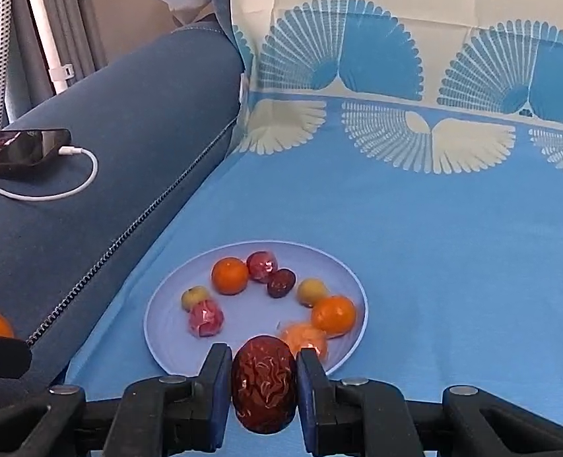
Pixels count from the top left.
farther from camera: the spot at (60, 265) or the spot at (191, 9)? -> spot at (191, 9)
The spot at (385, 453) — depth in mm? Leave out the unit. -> 69
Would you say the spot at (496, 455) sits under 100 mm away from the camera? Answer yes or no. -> yes
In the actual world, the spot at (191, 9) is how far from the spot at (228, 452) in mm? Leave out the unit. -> 782
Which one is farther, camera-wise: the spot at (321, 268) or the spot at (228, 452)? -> spot at (321, 268)
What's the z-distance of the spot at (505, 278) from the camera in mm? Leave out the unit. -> 477
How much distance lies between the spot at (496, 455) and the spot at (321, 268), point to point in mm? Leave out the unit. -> 426
